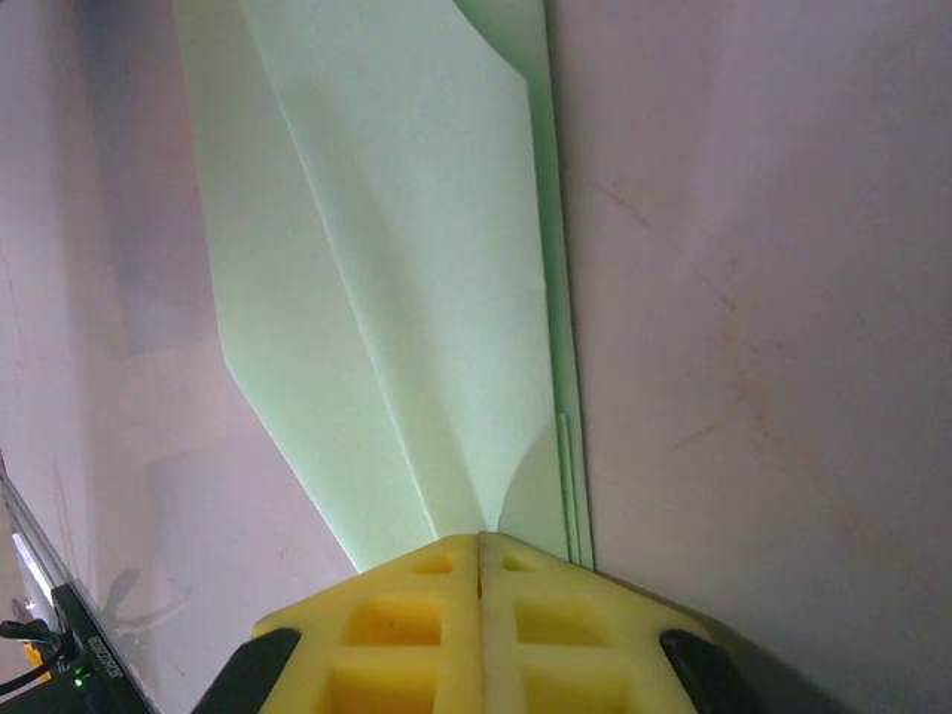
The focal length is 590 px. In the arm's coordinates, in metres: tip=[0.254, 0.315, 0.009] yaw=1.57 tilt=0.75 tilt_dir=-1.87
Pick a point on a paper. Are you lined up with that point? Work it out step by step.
Paper: pixel (362, 127)
Going straight down, the gripper lands at: (487, 562)
Gap right in the image ≈ -0.023 m
Gap up in the image ≈ 0.068 m
Image right, in the arm's axes = (cos(yaw), sin(yaw)) = (cos(1.57), sin(1.57)) = (0.001, 1.000)
Image up, in the arm's axes = (-sin(yaw), cos(yaw)) = (-1.000, 0.001)
Move = gap right × image right + gap up × image up = -0.023 × (0.001, 1.000) + 0.068 × (-1.000, 0.001) = (-0.068, -0.023) m
Goal = tip + move = (0.254, 0.315) + (-0.068, -0.023) = (0.186, 0.292) m
Distance to move = √((-0.068)² + (-0.023)²) = 0.072 m
Lined up (within 0.02 m)? 0.072 ≥ 0.02, so no
